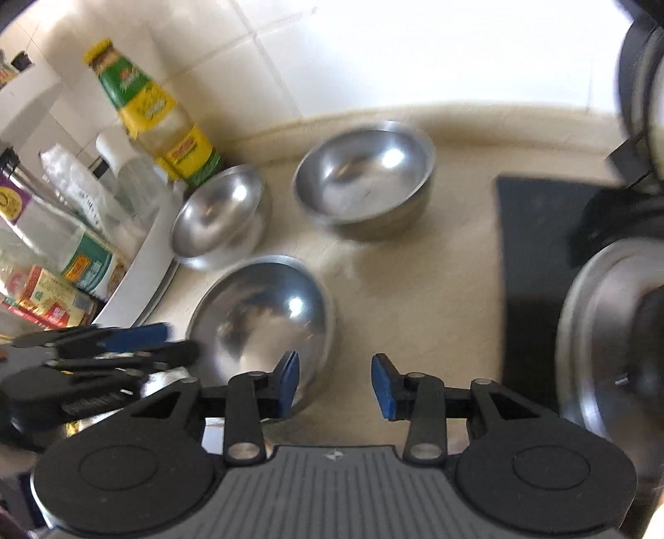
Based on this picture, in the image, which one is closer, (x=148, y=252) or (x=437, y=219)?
(x=437, y=219)

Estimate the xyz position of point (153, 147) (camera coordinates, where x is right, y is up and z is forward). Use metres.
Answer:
(-0.205, 0.161, 0.286)

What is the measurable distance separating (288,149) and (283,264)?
0.728 ft

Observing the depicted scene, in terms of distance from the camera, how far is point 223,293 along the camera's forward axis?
0.20 m

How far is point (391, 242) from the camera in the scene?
25.4cm

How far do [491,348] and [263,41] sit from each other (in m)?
0.34

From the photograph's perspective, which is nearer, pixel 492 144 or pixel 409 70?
pixel 409 70

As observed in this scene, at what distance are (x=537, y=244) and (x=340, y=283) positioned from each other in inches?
6.40

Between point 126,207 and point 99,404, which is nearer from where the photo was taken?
point 99,404

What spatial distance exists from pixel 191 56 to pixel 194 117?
9.7cm

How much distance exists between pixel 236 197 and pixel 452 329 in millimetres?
235

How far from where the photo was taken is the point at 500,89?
22.4 cm

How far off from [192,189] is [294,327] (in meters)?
0.26

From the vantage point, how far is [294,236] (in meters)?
0.29

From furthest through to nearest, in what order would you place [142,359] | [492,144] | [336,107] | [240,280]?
[336,107]
[492,144]
[240,280]
[142,359]

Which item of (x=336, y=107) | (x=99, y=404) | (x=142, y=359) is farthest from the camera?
(x=336, y=107)

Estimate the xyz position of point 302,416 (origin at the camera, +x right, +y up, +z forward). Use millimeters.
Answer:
(-22, -93, 209)

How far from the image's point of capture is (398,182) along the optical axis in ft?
0.81

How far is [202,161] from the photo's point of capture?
33.3 centimetres

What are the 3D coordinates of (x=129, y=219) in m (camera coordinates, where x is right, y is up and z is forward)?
(-0.247, 0.082, 0.312)

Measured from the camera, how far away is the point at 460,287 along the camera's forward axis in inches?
8.43

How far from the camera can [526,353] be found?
0.17m

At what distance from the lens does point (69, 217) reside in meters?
0.24
